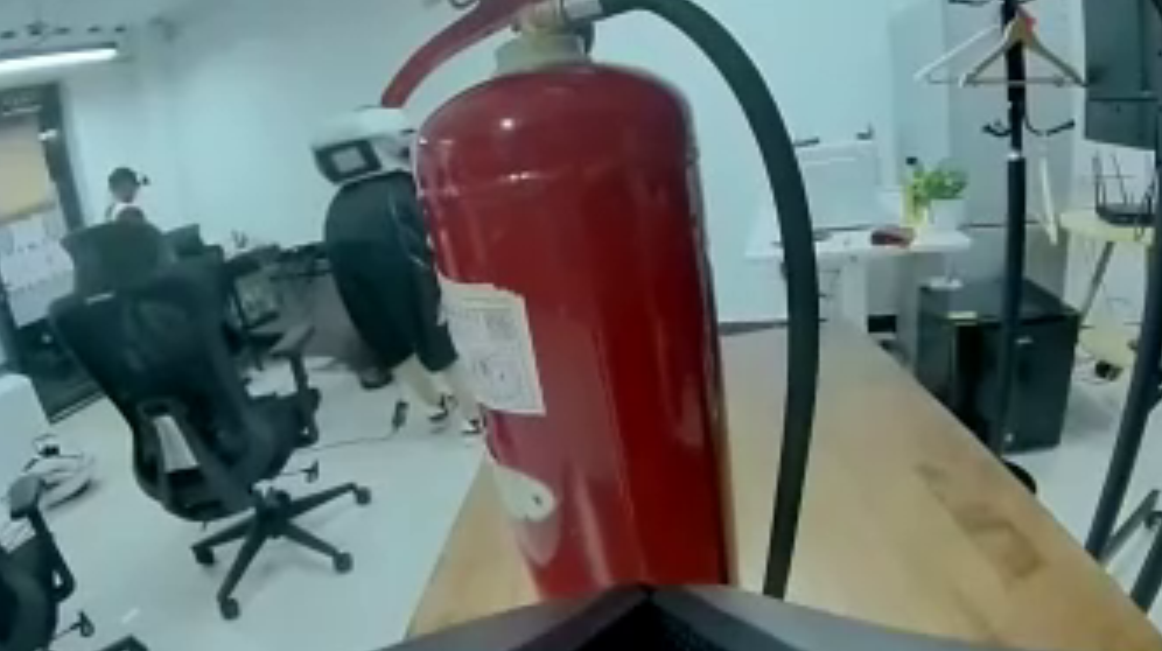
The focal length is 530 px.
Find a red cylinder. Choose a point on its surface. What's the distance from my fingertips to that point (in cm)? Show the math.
Where the fingertips would meet: pixel (681, 551), depth ≈ 11.0 cm
Red cylinder: pixel (565, 173), depth ≈ 18.2 cm
Forward = object depth - fingertip depth = 18.2 - 11.0 = 7.2 cm
Right of the fingertips ≈ -3.6 cm
Down from the fingertips ≈ -10.1 cm
Total distance = √(forward² + right² + down²) = √(7.2² + (-3.6)² + (-10.1)²) = 12.9 cm
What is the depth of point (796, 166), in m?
0.21
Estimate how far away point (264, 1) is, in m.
2.80
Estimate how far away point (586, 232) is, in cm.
18.9
